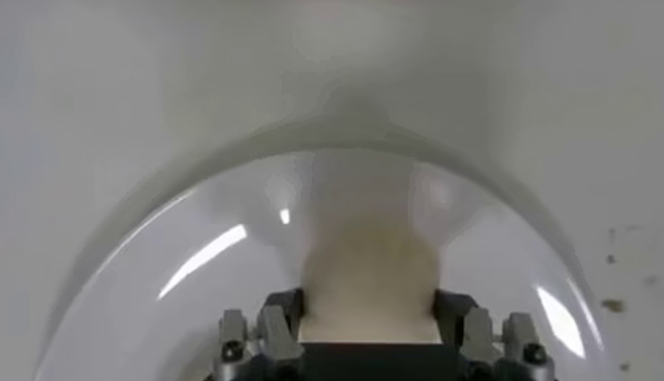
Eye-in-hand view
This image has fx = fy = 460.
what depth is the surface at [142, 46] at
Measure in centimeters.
26.4
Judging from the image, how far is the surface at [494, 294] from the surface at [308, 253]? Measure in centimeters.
10.8
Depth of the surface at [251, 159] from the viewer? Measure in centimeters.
26.6
